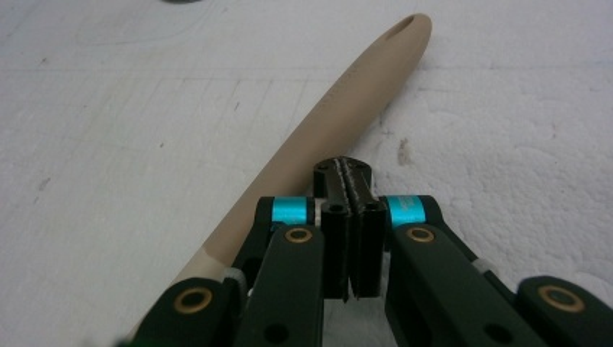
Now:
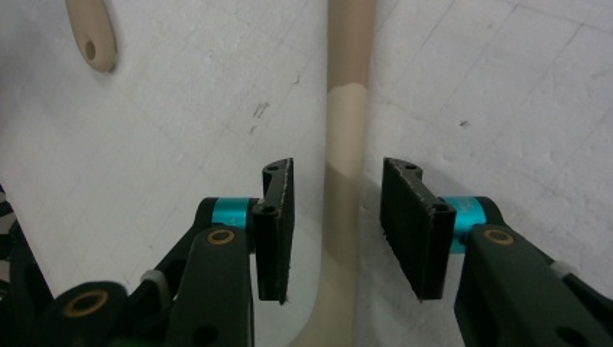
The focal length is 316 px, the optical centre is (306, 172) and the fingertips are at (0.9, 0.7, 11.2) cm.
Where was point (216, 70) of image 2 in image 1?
[16, 170]
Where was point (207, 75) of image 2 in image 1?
[9, 176]
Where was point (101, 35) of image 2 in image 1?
out of view
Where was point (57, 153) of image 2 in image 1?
out of view
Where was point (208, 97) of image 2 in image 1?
[7, 189]
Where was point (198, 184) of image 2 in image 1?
out of view
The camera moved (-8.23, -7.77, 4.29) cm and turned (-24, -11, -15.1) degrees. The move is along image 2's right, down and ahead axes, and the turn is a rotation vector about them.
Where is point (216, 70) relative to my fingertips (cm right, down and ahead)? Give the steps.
Same point in image 1: (16, 170)
Lens distortion: small
Without the rotation = (16, 170) rotated by (24, 11, 15.1) degrees = (109, -30)
Disparity in x = 109 - 216 = -107 px
Pixels from centre = 109 - 306 = -197 px
Depth = (focal length * move right - pixels from centre * move ahead) / disparity = (316 * (-8.23) - (-197) * 4.29) / (-107) = (-2600.68 - (-845.13)) / (-107) = -1755.55 / (-107) = 16.4 cm
Right of the camera = (x - centre x) * depth / focal length = (216 - 306) * 16.4 / 316 = -4.7 cm
Down from the camera = (y - centre y) * depth / focal length = (70 - 172) * 16.4 / 316 = -5.3 cm
Offset = (right, down, depth) - fingertips = (-4.7, -5.3, 16.4) - (0.9, 0.7, 11.2) = (-5.6, -6.0, 5.2) cm
Between the fingers? no
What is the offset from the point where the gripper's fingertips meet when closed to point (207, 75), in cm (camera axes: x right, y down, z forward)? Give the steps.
Same point in image 1: (9, 176)
Lens distortion: small
Without the rotation = (9, 176) rotated by (24, 11, 15.1) degrees = (103, -25)
Disparity in x = 103 - 207 = -104 px
Pixels from centre = 103 - 306 = -203 px
Depth = (focal length * move right - pixels from centre * move ahead) / disparity = (316 * (-8.23) - (-203) * 4.29) / (-104) = (-2600.68 - (-870.87)) / (-104) = -1729.81 / (-104) = 16.6 cm
Right of the camera = (x - centre x) * depth / focal length = (207 - 306) * 16.6 / 316 = -5.2 cm
Down from the camera = (y - centre y) * depth / focal length = (75 - 172) * 16.6 / 316 = -5.1 cm
Offset = (right, down, depth) - fingertips = (-5.2, -5.1, 16.6) - (0.9, 0.7, 11.2) = (-6.1, -5.8, 5.4) cm
Between the fingers? no
